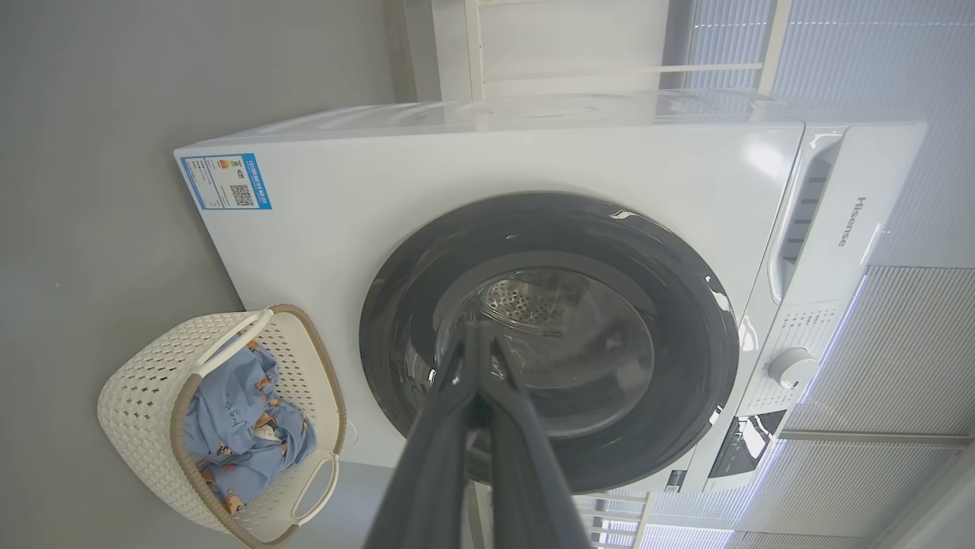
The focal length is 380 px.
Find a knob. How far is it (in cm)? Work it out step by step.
Location: (792, 368)
Edges: (778, 383), (809, 352)
Span in pixels = √((809 − 778)² + (383 − 352)²) = 44 px
Physical span ≈ 5.2 cm
Depth = focal length × physical span ÷ span in pixels = 380 × 5.2 ÷ 44 = 44.9 cm
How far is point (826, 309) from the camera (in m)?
0.43
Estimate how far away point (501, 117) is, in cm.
45.9
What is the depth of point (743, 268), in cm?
41.1
